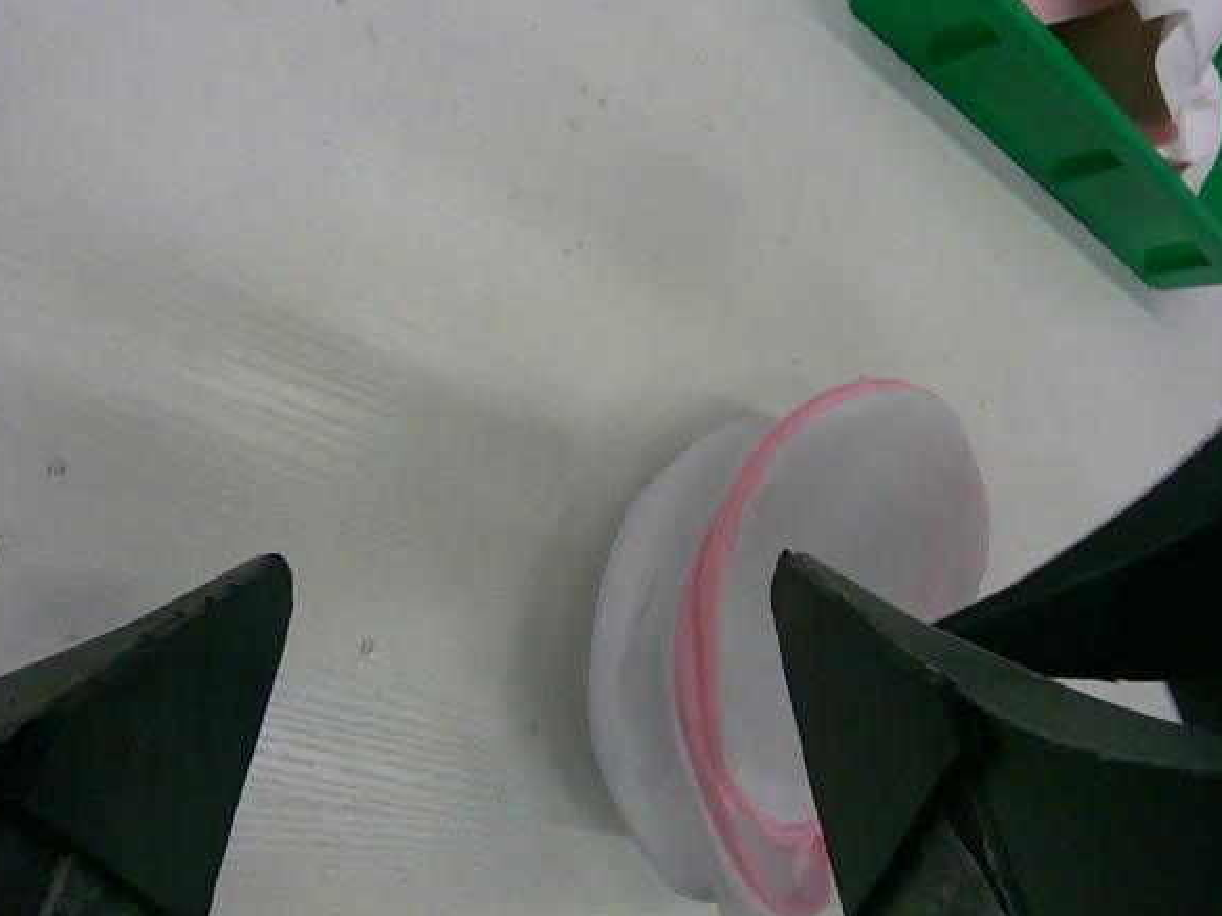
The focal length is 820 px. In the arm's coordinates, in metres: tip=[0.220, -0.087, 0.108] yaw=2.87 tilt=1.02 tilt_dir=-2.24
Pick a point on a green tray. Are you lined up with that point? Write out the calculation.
Green tray: pixel (935, 3)
Going straight down, the gripper lands at: (362, 543)
Offset right in the picture ≈ 0.236 m
Offset up in the picture ≈ 0.228 m
Picture right, in the arm's axes = (cos(yaw), sin(yaw)) = (cos(2.87), sin(2.87)) = (-0.963, 0.268)
Picture up, in the arm's axes = (-sin(yaw), cos(yaw)) = (-0.268, -0.963)
Move = offset right × picture right + offset up × picture up = 0.236 × (-0.963, 0.268) + 0.228 × (-0.268, -0.963) = (-0.288, -0.156) m
Target = tip + move = (0.220, -0.087) + (-0.288, -0.156) = (-0.068, -0.243) m
Distance to move = √((-0.288)² + (-0.156)²) = 0.328 m
Lined up (within 0.02 m)? 0.328 ≥ 0.02, so no
